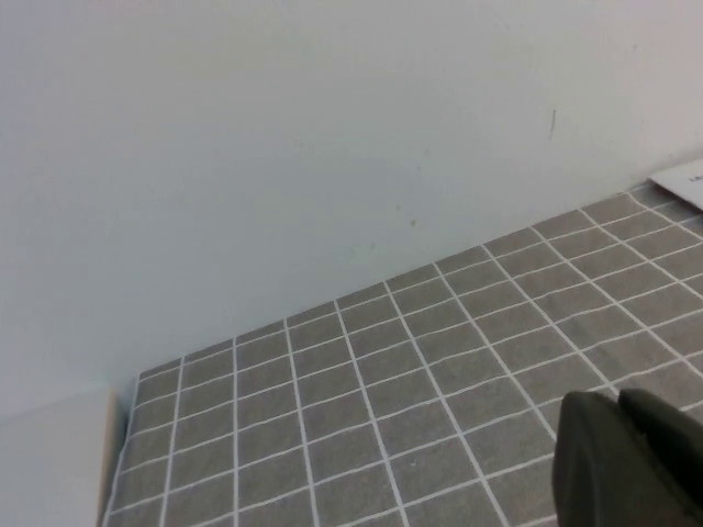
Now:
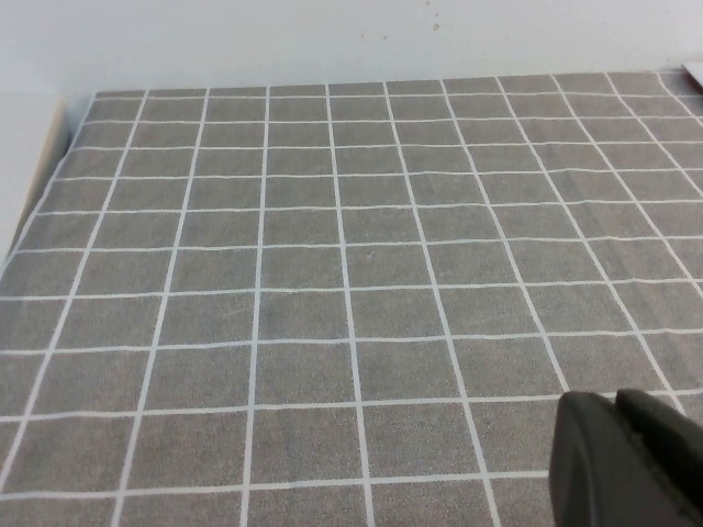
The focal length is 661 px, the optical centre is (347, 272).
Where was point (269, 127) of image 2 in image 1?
[294, 358]
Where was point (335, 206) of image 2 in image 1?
[370, 420]
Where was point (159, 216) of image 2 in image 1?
[216, 482]
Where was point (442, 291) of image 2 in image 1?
[490, 481]
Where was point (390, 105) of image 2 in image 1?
[395, 302]
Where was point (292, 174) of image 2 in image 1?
[324, 399]
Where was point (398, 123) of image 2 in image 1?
[406, 317]
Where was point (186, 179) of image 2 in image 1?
[231, 435]
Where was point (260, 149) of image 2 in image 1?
[291, 383]
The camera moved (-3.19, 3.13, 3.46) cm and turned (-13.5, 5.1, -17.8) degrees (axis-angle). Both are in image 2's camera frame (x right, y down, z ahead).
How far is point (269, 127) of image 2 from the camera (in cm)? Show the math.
Match in image 1: (294, 358)
Lens distortion: small
Without the rotation = (294, 358) rotated by (13.5, -5.1, 17.8) degrees = (235, 174)
Parallax in y = 174 - 127 = 47 px
Pixels from centre = 174 - 272 = -98 px
Depth = (focal length * move down - pixels from centre * move ahead) / parallax = (661 * 3.13 - (-98) * 3.46) / 47 = (2068.93 - (-339.08)) / 47 = 2408.01 / 47 = 51.2 cm
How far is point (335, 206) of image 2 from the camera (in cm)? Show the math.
Match in image 1: (370, 420)
Lens distortion: small
Without the rotation = (370, 420) rotated by (13.5, -5.1, 17.8) degrees = (290, 255)
Parallax in y = 255 - 206 = 49 px
Pixels from centre = 255 - 272 = -17 px
Depth = (focal length * move down - pixels from centre * move ahead) / parallax = (661 * 3.13 - (-17) * 3.46) / 49 = (2068.93 - (-58.82)) / 49 = 2127.75 / 49 = 43.4 cm
